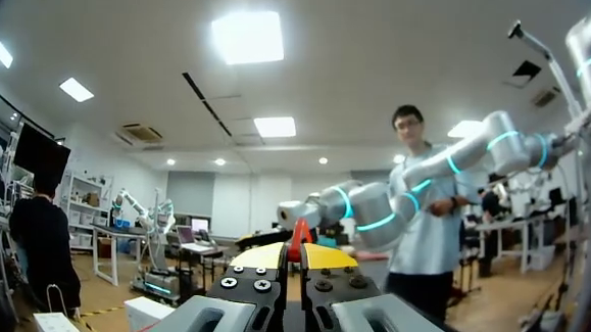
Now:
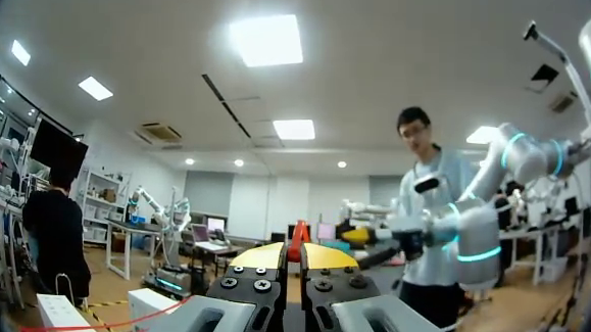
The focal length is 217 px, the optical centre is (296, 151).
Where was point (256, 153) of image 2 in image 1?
[237, 152]
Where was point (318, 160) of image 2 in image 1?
[300, 157]
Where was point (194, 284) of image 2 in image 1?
[182, 287]
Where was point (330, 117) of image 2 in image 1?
[311, 114]
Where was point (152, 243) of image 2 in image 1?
[138, 247]
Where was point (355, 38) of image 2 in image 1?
[337, 35]
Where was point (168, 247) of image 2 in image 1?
[155, 250]
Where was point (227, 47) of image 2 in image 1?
[209, 45]
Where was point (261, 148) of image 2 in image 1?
[242, 146]
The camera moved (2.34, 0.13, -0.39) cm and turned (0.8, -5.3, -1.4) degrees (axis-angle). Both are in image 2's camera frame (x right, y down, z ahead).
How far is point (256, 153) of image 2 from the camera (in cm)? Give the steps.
In image 1: (237, 152)
Lens distortion: small
With the camera's turn undone = (237, 152) rotated by (-0.8, 5.3, 1.4) degrees = (258, 154)
Shift in x = 258 − 256 = 2 px, too small to triangulate
Estimated depth ≈ 423.3 cm
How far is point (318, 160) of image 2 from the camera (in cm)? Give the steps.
In image 1: (300, 157)
Lens distortion: small
With the camera's turn undone = (300, 157) rotated by (-0.8, 5.3, 1.4) degrees = (320, 160)
Shift in x = 320 − 318 = 2 px, too small to triangulate
Estimated depth ≈ 443.9 cm
